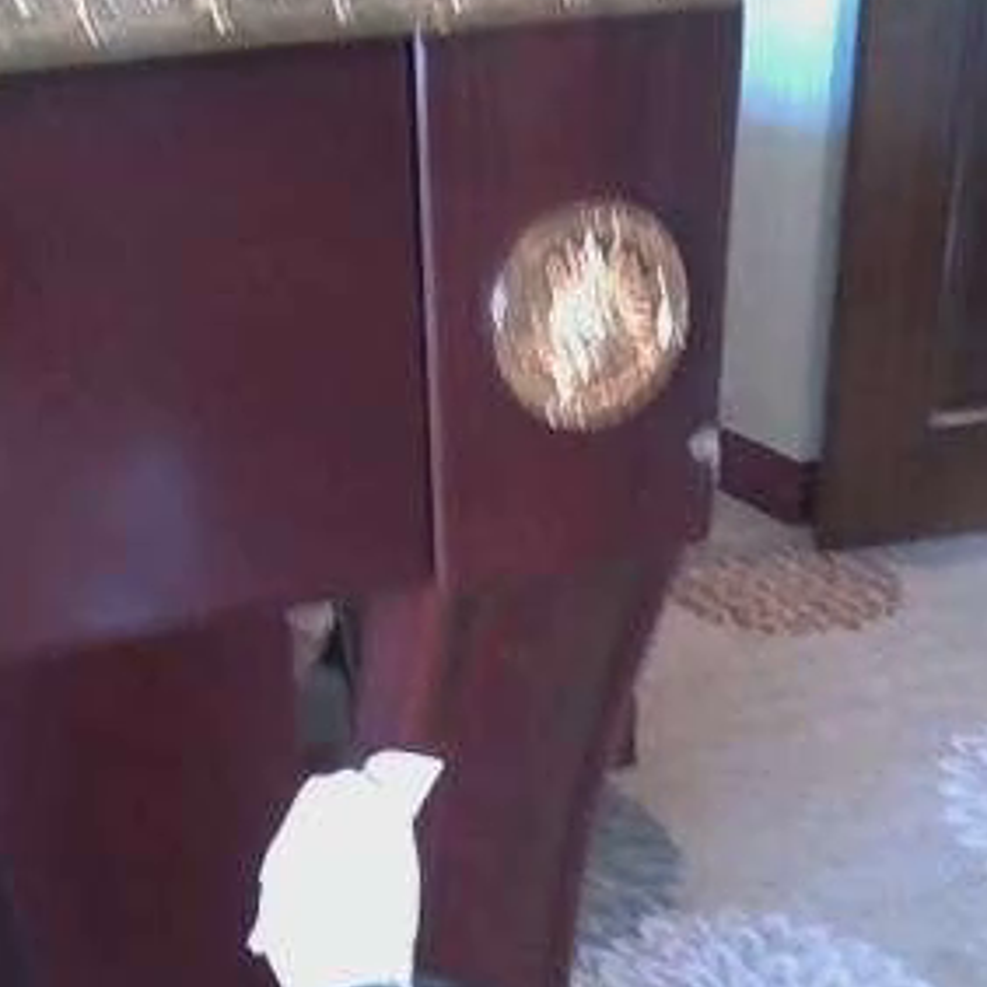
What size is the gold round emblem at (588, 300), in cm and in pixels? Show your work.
Physical span ~ 4.6 cm
Edge pixels: (588, 201), (588, 428)
Span in the image = 428 - 201 = 227 px
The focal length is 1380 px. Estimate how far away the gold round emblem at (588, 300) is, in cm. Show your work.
Depth = focal length * physical span / span in the image = 1380 * 4.6 / 227 = 28.0 cm
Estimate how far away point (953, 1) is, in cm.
158.4
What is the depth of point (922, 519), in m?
1.88
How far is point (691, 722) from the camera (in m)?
1.51
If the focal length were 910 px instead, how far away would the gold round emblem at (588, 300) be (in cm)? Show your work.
Depth = focal length * physical span / span in the image = 910 * 4.6 / 227 = 18.4 cm
